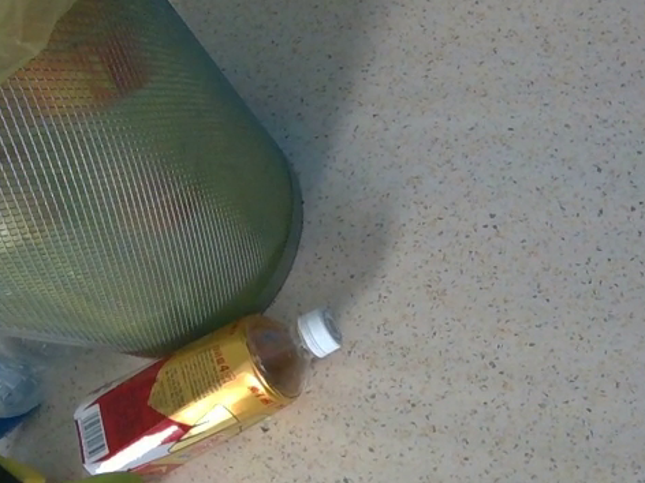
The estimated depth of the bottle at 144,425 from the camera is 13 in.
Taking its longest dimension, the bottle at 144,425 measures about 7 in.
